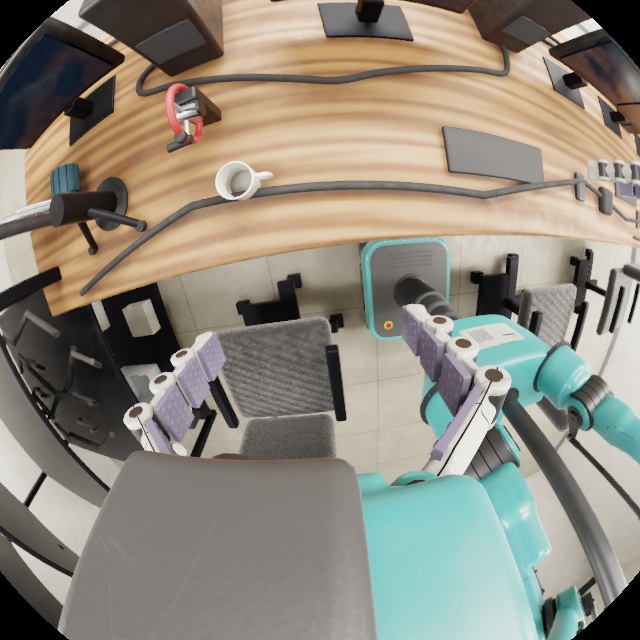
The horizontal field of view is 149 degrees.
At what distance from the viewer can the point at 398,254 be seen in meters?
1.122

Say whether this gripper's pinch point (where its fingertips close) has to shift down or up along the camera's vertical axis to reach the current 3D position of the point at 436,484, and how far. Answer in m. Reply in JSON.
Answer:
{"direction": "down", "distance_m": 0.021}

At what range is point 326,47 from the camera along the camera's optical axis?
363mm

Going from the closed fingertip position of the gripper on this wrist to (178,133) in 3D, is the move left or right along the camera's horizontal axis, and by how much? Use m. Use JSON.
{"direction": "left", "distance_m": 0.265}

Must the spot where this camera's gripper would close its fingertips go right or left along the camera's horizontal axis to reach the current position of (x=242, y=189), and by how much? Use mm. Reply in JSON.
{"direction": "left", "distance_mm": 189}

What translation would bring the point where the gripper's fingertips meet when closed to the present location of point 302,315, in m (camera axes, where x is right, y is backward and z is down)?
(-0.101, -1.363, -0.037)

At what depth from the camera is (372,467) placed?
2.267m

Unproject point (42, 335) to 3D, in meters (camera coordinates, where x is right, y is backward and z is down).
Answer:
(-1.773, -0.830, 0.099)

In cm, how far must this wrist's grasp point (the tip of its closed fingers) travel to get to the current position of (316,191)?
52.1

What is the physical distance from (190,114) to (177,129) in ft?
0.190

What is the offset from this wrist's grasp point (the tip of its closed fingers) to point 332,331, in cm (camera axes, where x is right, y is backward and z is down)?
(8.0, -127.8, 5.8)

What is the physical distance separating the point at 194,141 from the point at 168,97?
12.5cm

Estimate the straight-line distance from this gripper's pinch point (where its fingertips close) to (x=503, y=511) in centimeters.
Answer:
38.6

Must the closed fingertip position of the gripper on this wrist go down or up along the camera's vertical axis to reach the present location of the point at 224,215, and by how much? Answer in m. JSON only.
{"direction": "up", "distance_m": 0.283}

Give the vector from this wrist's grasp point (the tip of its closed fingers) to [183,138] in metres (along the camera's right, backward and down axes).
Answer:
(-0.256, -0.179, -0.358)

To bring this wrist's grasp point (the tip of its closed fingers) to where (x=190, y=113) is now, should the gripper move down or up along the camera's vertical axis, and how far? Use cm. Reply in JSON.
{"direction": "up", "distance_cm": 42.7}

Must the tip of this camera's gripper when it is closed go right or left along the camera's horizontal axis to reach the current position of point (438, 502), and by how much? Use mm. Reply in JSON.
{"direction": "right", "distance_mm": 27}

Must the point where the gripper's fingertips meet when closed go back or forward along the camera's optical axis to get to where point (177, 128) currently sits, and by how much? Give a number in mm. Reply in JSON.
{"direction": "forward", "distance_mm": 158}

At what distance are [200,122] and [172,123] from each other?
13.3cm

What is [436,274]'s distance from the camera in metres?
1.164
